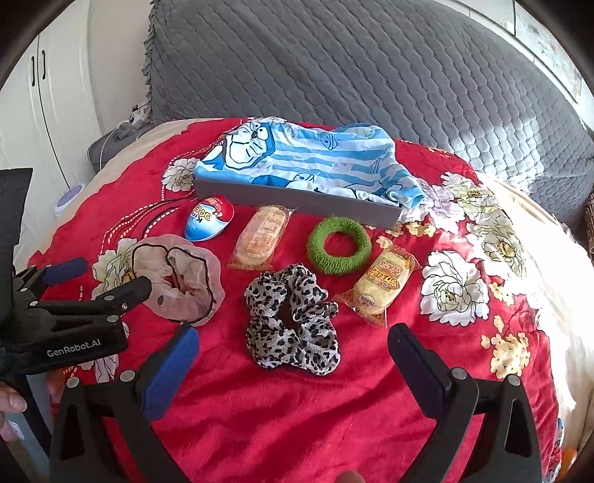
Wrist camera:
### The blue toy egg located at (210,223) or the leopard scrunchie located at (293,320), farther from camera?
the blue toy egg

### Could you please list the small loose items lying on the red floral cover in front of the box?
Three scrunchies, two wrapped snacks, one foil-wrapped egg

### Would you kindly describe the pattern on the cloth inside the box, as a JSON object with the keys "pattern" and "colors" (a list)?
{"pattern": "striped", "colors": ["blue", "white"]}

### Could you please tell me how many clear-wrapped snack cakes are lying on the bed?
Two

